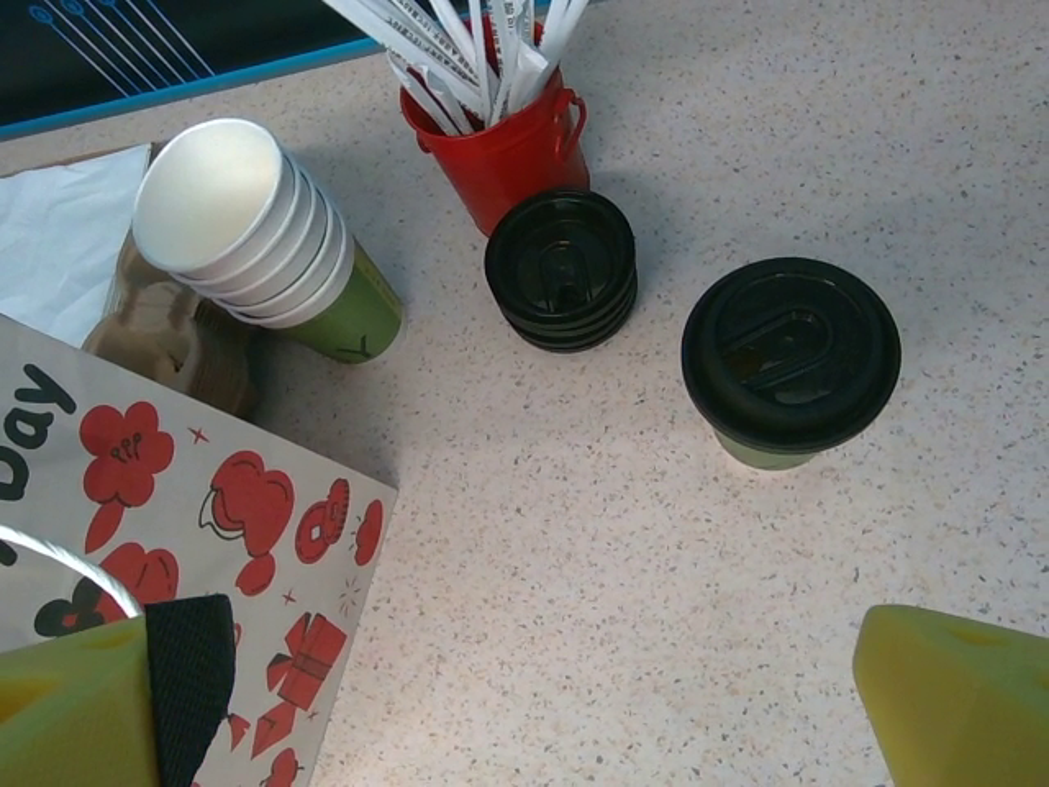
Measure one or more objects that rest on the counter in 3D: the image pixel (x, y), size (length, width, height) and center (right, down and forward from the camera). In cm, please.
stack of paper cups: [222, 209], [8.5, 8.4, 17.2], [-13.6, -7.2, 39.7] cm
stack of black lids: [561, 266], [8.9, 8.7, 6.4], [2.9, -6.9, 40.6] cm

